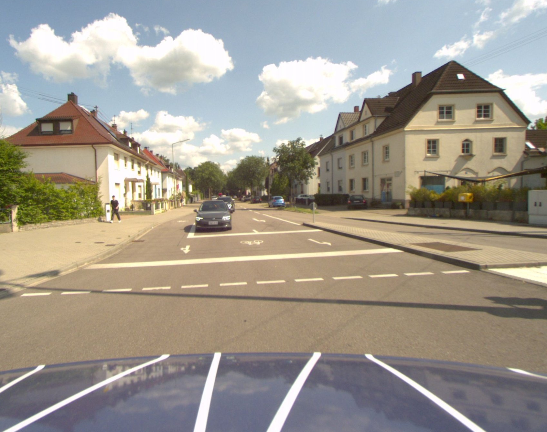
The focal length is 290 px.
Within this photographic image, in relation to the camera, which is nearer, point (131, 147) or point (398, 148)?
point (398, 148)

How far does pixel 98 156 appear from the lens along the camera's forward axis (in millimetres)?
22895

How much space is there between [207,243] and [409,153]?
23.2 m

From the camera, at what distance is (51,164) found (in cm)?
2211

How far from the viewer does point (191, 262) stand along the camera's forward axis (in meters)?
7.87

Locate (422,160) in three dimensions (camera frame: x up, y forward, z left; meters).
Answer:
(4.93, 28.59, -12.52)

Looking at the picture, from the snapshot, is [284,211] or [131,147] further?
[131,147]

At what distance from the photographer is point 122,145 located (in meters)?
27.9

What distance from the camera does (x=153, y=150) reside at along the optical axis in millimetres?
61082

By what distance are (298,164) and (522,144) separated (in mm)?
18899

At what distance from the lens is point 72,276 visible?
6412mm

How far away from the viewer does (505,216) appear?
1697 cm

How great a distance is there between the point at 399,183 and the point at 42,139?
32.6m

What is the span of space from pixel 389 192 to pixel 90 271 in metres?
29.2

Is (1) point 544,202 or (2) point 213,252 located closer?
(2) point 213,252

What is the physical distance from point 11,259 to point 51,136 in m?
20.7

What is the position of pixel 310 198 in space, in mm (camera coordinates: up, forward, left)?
(2427, 41693, -4532)

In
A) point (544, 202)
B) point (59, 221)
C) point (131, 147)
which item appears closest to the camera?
point (59, 221)

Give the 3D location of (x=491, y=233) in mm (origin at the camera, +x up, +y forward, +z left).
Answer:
(-638, 13425, -8258)

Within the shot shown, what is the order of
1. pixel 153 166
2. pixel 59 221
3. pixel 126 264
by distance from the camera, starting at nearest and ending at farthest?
pixel 126 264
pixel 59 221
pixel 153 166

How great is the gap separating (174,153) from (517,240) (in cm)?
3318

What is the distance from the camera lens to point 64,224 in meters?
14.1

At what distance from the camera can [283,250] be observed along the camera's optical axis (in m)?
9.30
